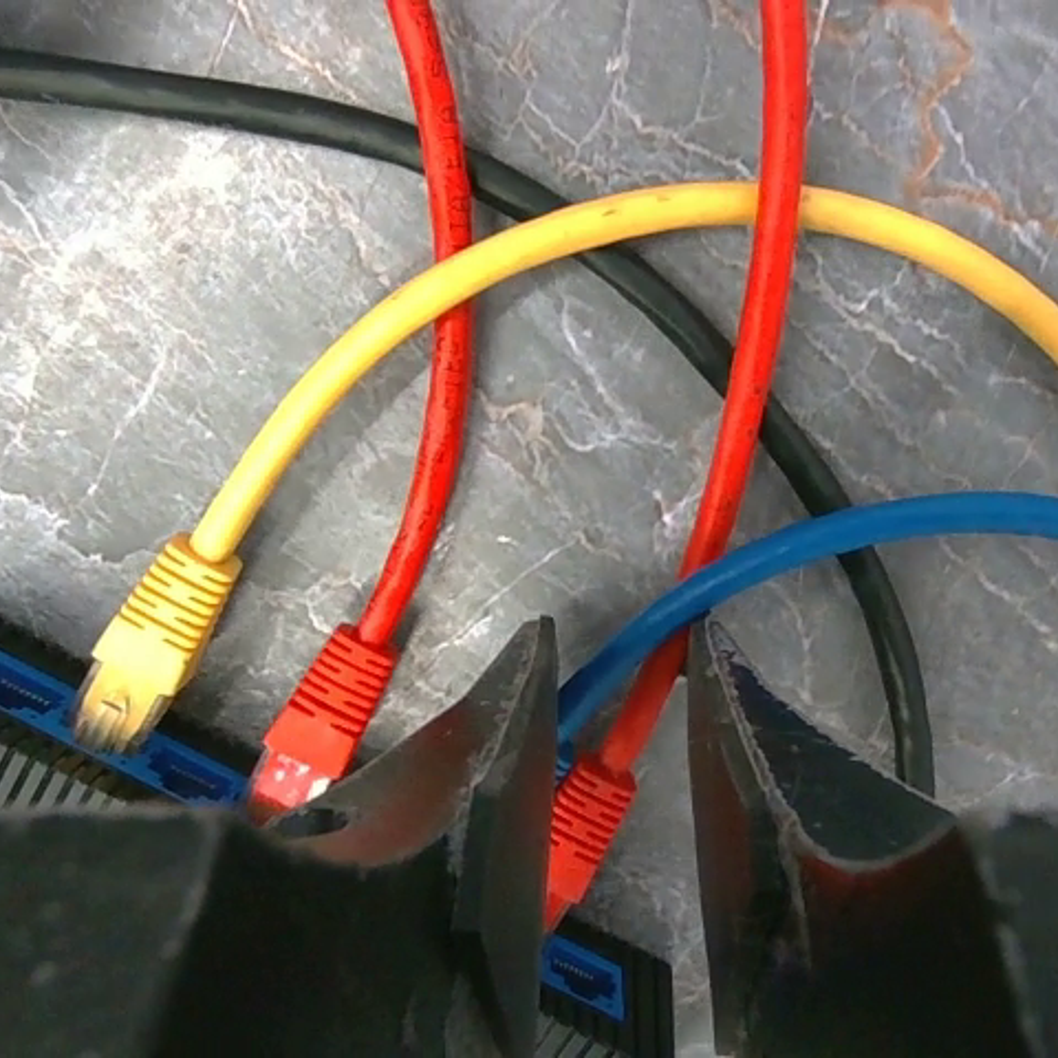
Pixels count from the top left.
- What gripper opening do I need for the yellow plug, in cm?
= 1.4
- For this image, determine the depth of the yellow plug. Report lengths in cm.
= 14.4
